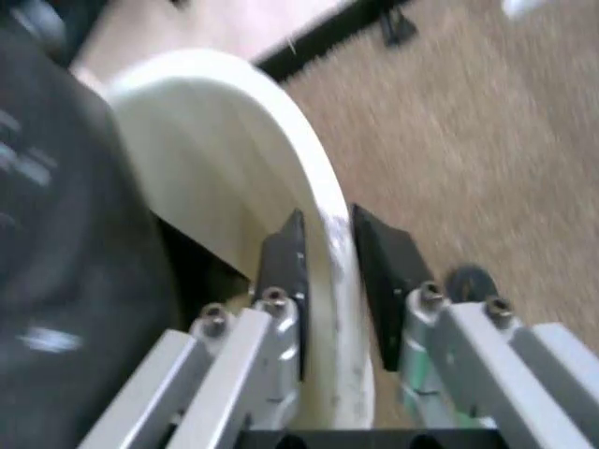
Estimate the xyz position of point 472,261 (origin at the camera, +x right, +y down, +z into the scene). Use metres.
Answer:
(0.210, 0.031, 0.356)

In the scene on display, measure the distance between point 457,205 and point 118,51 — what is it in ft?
1.55

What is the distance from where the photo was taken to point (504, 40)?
1.405 ft

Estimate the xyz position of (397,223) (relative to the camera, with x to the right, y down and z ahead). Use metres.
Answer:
(0.133, -0.003, 0.392)

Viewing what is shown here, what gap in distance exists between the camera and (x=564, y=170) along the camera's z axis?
1.173ft

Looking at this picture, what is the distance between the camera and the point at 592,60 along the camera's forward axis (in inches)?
15.25

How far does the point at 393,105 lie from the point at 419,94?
0.126 ft

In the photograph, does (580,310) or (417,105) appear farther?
(417,105)

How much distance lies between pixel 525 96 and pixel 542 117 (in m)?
0.03

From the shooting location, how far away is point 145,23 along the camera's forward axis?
0.40 meters

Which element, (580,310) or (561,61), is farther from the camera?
(561,61)

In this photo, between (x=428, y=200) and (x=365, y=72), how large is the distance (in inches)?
7.31

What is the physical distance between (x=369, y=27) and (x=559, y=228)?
34.2cm

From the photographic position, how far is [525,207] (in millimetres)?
358

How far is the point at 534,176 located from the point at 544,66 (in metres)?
0.13

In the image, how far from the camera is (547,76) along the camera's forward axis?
39.7 centimetres

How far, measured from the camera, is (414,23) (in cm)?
47.5

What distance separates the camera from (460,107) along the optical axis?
16.35 inches

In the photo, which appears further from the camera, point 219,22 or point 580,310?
point 219,22

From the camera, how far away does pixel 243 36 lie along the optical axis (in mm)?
458

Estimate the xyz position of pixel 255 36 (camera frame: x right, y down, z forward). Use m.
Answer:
(-0.061, -0.218, 0.462)
